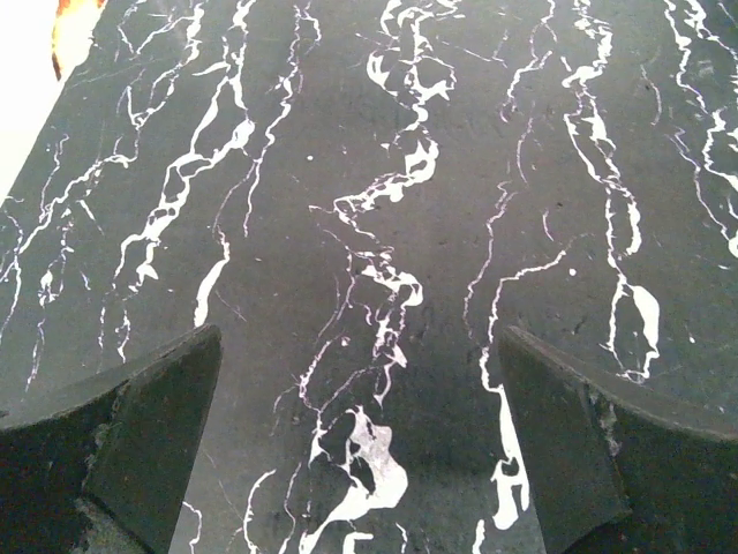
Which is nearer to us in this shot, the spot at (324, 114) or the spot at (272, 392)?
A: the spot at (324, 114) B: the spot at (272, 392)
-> B
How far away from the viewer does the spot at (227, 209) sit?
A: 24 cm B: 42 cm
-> A
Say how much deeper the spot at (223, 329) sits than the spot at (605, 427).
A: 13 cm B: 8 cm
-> A
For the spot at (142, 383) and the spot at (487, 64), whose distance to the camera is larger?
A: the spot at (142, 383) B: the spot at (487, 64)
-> B
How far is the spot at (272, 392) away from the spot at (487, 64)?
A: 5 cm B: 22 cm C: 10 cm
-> B
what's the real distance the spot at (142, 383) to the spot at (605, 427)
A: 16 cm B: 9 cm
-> B
